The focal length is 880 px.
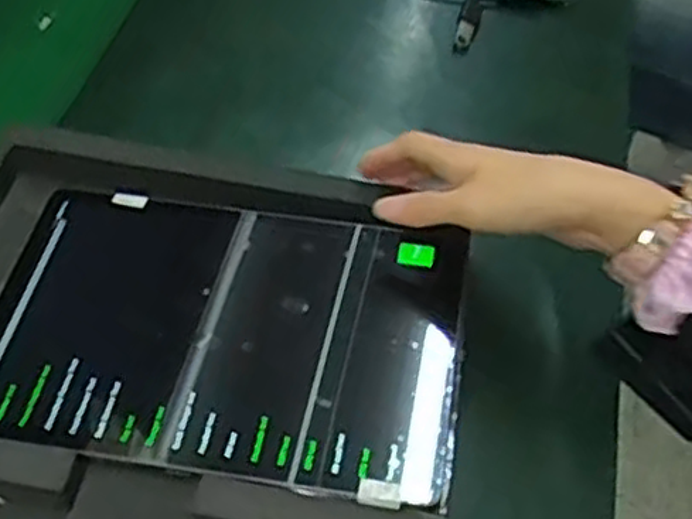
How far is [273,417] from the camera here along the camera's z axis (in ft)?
1.46

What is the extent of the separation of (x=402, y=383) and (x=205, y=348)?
0.346 ft

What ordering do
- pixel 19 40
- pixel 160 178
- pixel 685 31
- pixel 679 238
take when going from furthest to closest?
pixel 685 31 → pixel 19 40 → pixel 160 178 → pixel 679 238

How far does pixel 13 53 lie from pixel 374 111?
0.891 feet

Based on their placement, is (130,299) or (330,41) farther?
(330,41)

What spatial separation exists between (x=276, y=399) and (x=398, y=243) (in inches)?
4.54

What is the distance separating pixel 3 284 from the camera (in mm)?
496

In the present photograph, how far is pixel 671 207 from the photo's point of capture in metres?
0.43

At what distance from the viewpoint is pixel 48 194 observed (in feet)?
1.77

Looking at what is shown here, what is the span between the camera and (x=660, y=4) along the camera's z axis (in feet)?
2.95

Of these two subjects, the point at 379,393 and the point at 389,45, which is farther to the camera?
the point at 389,45

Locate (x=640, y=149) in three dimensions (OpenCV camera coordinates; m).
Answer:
(0.342, -0.128, 1.022)

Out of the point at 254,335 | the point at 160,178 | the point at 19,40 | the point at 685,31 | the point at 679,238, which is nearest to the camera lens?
the point at 679,238

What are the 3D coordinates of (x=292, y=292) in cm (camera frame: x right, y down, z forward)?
(-3.0, 1.8, 49.1)

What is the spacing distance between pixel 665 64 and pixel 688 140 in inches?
4.93

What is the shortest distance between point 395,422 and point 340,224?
12.9 centimetres

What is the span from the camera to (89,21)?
675mm

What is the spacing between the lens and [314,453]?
1.421ft

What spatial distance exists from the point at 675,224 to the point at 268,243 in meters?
0.22

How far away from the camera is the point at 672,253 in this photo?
0.42 metres

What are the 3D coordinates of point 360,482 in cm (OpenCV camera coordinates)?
(0.7, 10.7, 42.3)

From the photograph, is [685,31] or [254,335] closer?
[254,335]

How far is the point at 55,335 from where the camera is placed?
18.58 inches
